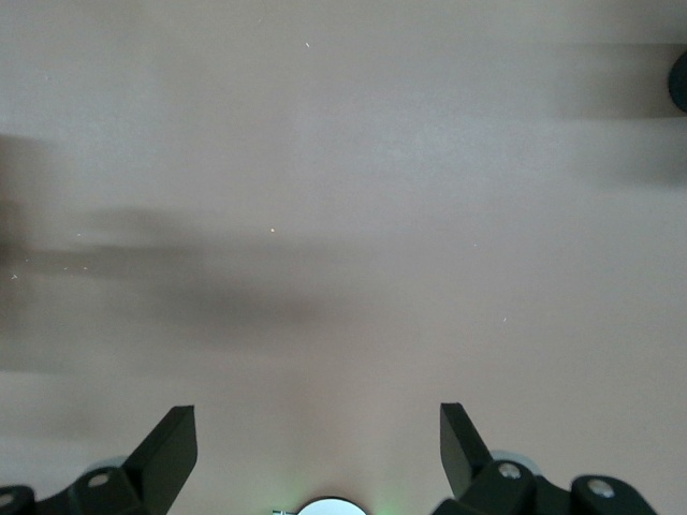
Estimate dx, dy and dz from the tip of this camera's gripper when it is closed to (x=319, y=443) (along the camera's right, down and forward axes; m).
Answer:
(-0.035, 0.253, 0.537)

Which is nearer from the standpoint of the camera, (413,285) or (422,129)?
(422,129)

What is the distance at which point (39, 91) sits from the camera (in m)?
0.620

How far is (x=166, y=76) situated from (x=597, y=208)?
2.180 feet

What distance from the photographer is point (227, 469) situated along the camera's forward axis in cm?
71.9

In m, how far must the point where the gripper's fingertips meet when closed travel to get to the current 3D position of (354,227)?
0.482

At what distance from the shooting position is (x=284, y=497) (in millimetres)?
723

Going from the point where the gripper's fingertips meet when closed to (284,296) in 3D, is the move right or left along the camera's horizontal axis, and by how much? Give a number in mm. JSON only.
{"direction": "left", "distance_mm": 86}

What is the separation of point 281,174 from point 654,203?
0.551 meters

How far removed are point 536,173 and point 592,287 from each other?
196 millimetres

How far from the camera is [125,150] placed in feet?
2.065

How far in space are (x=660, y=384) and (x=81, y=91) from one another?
3.291ft

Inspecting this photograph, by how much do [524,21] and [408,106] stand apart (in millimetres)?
193

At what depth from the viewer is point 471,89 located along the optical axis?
1.934 ft

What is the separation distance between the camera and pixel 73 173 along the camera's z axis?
640mm

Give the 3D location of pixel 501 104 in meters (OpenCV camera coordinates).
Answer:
(0.223, -0.221, 0.591)

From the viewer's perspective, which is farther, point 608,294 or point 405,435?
point 405,435

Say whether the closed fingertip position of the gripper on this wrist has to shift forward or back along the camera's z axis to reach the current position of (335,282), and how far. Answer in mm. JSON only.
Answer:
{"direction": "forward", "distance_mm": 486}

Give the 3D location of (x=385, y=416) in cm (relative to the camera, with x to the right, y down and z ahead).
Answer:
(6.6, 26.1, 68.5)

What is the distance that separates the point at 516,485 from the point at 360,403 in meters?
0.614

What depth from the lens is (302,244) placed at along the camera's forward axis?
64.1 cm

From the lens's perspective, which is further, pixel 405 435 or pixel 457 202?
pixel 405 435

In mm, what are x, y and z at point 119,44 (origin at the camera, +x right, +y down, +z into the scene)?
(-331, -314, 602)

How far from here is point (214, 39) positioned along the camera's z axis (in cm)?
59.5

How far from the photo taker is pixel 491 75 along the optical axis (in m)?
0.585
